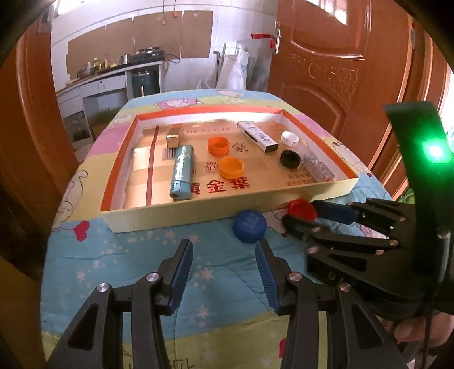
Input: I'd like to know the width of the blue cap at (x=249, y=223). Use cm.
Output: 2.9 cm
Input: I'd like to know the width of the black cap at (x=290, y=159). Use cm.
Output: 2.9 cm
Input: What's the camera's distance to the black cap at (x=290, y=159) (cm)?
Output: The black cap at (x=290, y=159) sits about 22.5 cm away.
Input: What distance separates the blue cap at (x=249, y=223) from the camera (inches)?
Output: Its depth is about 5.9 in.
